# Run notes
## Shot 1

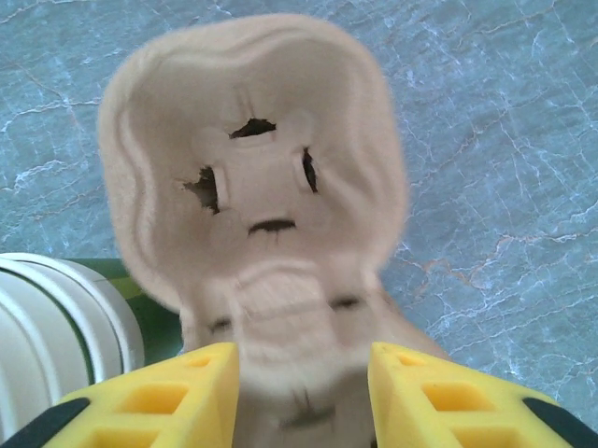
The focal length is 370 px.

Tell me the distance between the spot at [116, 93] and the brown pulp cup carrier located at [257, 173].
2.7 in.
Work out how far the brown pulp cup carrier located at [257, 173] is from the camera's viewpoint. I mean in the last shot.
7.1 in.
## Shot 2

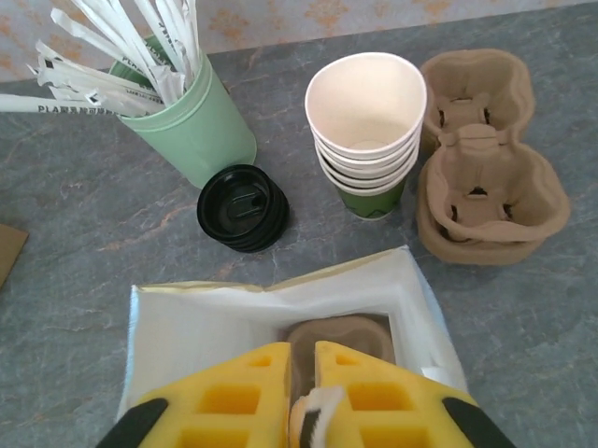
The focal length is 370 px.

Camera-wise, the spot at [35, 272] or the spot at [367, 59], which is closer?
The spot at [367, 59].
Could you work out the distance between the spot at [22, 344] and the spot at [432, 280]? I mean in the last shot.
19.7 in.
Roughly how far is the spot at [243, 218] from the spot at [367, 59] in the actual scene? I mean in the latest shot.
8.2 in.
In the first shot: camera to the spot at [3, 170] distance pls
10.0 in.
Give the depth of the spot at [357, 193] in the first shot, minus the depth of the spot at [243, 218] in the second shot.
-10.0 in.
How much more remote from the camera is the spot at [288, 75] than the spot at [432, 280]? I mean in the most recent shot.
5.4 in.
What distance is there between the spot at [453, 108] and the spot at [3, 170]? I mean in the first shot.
12.1 in.
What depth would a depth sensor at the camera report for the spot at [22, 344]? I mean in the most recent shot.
17.9 in.
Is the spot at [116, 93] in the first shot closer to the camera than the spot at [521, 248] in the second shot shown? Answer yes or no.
Yes.
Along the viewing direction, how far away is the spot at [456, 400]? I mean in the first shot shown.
2.8 in.
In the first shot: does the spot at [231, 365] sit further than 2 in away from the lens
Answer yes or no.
Yes.
